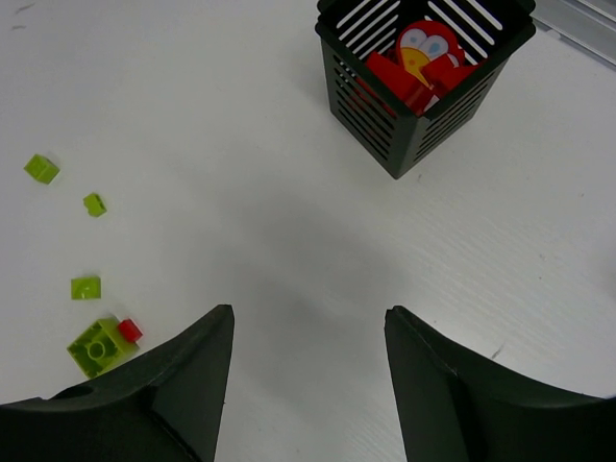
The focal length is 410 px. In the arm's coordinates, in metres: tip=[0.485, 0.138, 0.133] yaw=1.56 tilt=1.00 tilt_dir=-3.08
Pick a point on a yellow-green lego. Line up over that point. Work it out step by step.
Yellow-green lego: at (43, 171)
Spot straight below the gripper: (333, 313)
Offset right in the image ≈ -0.226 m
Offset up in the image ≈ 0.112 m
Image right, in the arm's axes = (cos(yaw), sin(yaw)) = (cos(1.56), sin(1.56)) = (0.011, 1.000)
Image up, in the arm's axes = (-sin(yaw), cos(yaw)) = (-1.000, 0.011)
Move = offset right × image right + offset up × image up = -0.226 × (0.011, 1.000) + 0.112 × (-1.000, 0.011) = (-0.114, -0.225) m
Goal = tip + move = (0.485, 0.138) + (-0.114, -0.225) = (0.371, -0.087) m
Distance to move = √((-0.114)² + (-0.225)²) = 0.252 m
Lined up before the move (within 0.02 m)? 0.252 ≥ 0.02, so no
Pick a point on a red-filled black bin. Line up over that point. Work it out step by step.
Red-filled black bin: at (492, 28)
Spot straight below the gripper: (333, 313)
Offset right in the image ≈ 0.092 m
Offset up in the image ≈ 0.150 m
Image right, in the arm's axes = (cos(yaw), sin(yaw)) = (cos(1.56), sin(1.56)) = (0.011, 1.000)
Image up, in the arm's axes = (-sin(yaw), cos(yaw)) = (-1.000, 0.011)
Move = offset right × image right + offset up × image up = 0.092 × (0.011, 1.000) + 0.150 × (-1.000, 0.011) = (-0.149, 0.094) m
Goal = tip + move = (0.485, 0.138) + (-0.149, 0.094) = (0.336, 0.232) m
Distance to move = √((-0.149)² + 0.094²) = 0.176 m
Lined up before the move (within 0.02 m)? 0.176 ≥ 0.02, so no
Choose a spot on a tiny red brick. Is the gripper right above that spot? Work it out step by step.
Tiny red brick: at (126, 327)
Spot straight below the gripper: (333, 313)
Offset right in the image ≈ -0.153 m
Offset up in the image ≈ -0.010 m
Image right, in the arm's axes = (cos(yaw), sin(yaw)) = (cos(1.56), sin(1.56)) = (0.011, 1.000)
Image up, in the arm's axes = (-sin(yaw), cos(yaw)) = (-1.000, 0.011)
Move = offset right × image right + offset up × image up = -0.153 × (0.011, 1.000) + (-0.010) × (-1.000, 0.011) = (0.008, -0.153) m
Goal = tip + move = (0.485, 0.138) + (0.008, -0.153) = (0.493, -0.015) m
Distance to move = √(0.008² + (-0.153)²) = 0.153 m
Lined up (within 0.02 m)? 0.153 ≥ 0.02, so no
